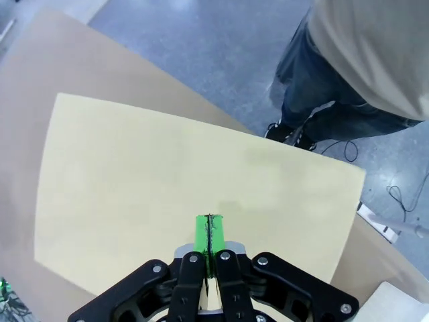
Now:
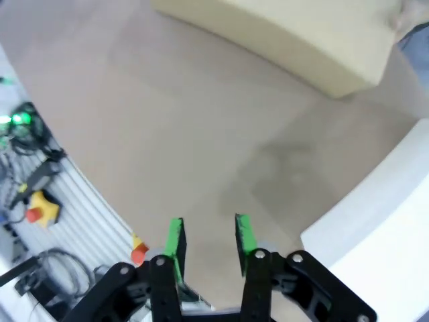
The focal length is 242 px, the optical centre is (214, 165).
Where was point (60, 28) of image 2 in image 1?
[12, 233]
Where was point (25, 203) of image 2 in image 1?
out of view
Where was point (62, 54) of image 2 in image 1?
[22, 261]
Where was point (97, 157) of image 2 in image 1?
out of view
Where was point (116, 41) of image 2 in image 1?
hidden
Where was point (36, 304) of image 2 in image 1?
out of view
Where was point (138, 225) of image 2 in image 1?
out of view
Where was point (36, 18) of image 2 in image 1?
out of view
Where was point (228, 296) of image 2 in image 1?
out of view
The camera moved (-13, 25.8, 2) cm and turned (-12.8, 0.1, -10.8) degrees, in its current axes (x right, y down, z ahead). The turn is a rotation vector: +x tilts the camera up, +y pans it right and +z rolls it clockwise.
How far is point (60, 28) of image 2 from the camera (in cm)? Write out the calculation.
In image 1: (12, 233)
Lens distortion: too large to triangulate
Depth ≈ 36.8 cm
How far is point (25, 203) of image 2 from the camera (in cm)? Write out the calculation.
In image 1: out of view, so can't triangulate
Depth ≈ 55.4 cm
